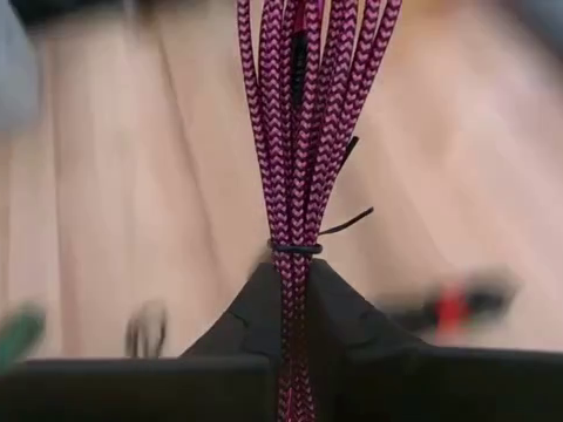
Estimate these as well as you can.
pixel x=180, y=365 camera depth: 34 millimetres
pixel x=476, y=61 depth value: 417 millimetres
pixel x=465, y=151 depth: 363 millimetres
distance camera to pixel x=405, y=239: 322 millimetres
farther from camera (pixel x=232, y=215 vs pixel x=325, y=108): pixel x=232, y=215
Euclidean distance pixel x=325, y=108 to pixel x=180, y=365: 74 millimetres
